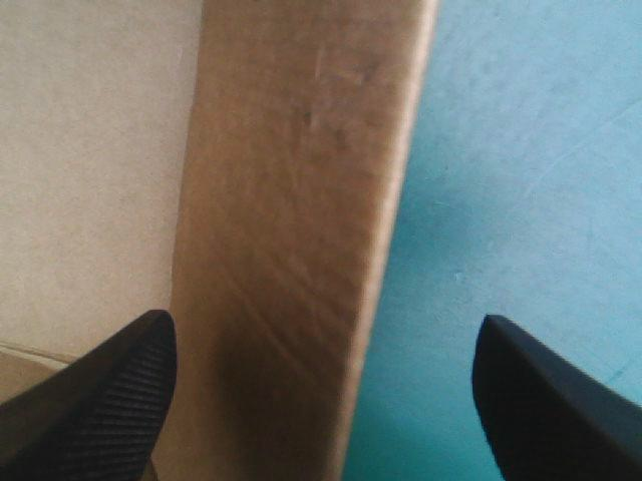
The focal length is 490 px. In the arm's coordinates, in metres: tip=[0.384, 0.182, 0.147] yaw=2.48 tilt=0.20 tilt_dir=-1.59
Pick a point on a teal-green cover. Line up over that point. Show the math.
Teal-green cover: pixel (522, 150)
Where the gripper would land: (344, 266)
Error right in the picture ≈ 0.061 m
Error up in the picture ≈ 0.046 m
Picture right, in the arm's axes = (cos(yaw), sin(yaw)) = (cos(2.48), sin(2.48)) = (-0.789, 0.614)
Picture up, in the arm's axes = (-sin(yaw), cos(yaw)) = (-0.614, -0.789)
Move = error right × picture right + error up × picture up = 0.061 × (-0.789, 0.614) + 0.046 × (-0.614, -0.789) = (-0.076, 0.001) m
Goal = tip + move = (0.384, 0.182) + (-0.076, 0.001) = (0.308, 0.183) m
Length of the move = √((-0.076)² + 0.001²) = 0.076 m
Lined up already (within 0.02 m)? 0.076 ≥ 0.02, so no
